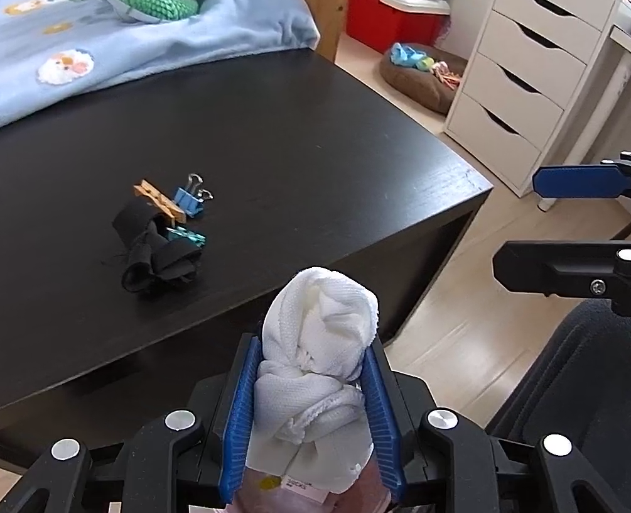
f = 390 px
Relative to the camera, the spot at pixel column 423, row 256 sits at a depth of 48 cm.
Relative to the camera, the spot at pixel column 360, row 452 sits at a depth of 11 cm.
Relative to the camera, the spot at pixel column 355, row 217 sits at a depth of 34 cm.
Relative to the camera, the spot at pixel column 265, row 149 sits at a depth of 38 cm.
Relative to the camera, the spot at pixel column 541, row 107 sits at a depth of 87 cm.
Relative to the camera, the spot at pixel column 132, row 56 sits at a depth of 43 cm.
